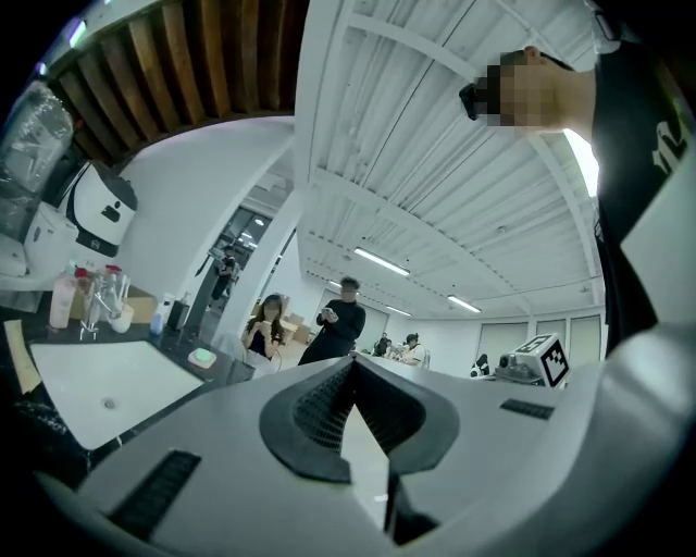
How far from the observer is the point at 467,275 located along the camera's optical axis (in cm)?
292.9

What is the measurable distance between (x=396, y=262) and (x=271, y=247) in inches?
103.52

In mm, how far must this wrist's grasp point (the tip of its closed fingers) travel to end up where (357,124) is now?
1904

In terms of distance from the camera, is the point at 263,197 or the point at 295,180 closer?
the point at 295,180

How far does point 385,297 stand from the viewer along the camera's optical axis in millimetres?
5506

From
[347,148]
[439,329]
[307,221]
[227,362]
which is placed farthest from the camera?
[439,329]

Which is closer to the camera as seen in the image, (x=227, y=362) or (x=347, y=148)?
(x=227, y=362)

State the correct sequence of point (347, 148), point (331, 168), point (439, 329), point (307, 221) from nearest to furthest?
point (347, 148) → point (331, 168) → point (307, 221) → point (439, 329)

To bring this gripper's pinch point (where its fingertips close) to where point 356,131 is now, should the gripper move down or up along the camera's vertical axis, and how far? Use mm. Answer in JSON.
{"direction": "up", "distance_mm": 1507}

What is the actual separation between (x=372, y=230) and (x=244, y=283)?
7.060 ft

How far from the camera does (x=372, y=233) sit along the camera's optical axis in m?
2.899

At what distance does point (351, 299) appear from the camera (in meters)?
1.838

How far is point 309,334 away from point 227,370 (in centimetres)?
552.9

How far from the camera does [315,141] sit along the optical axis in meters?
1.328

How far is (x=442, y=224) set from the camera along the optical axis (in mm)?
2087

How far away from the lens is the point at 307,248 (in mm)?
4396

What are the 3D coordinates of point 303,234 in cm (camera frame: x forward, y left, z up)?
(362.9, 106.8, 98.8)

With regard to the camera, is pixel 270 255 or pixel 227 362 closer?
pixel 227 362

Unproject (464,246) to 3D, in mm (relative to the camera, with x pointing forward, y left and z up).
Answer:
(2273, -1808, 491)

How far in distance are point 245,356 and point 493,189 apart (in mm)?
2976

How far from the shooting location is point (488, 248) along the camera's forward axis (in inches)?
81.20

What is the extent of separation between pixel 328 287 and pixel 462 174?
536.5 centimetres

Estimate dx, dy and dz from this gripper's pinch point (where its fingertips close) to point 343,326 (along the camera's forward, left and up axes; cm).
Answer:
(154.9, 8.4, -46.1)

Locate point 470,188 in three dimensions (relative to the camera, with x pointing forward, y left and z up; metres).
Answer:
(1.420, -1.297, 0.961)

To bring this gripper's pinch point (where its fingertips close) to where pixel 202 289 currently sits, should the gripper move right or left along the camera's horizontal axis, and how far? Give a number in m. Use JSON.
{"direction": "left", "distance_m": 1.463}

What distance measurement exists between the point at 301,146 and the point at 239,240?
5.764 metres

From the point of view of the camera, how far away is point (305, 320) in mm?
5719
